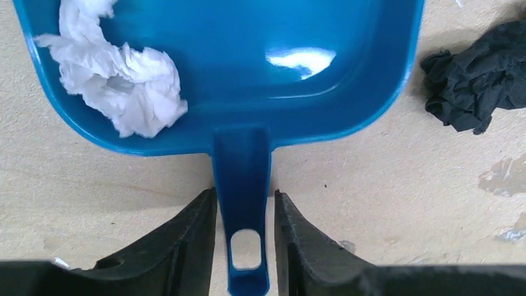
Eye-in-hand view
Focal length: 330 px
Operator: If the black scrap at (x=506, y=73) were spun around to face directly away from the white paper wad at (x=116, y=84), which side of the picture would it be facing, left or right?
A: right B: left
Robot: A
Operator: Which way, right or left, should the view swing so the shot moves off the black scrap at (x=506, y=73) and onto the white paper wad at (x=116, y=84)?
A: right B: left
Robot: B
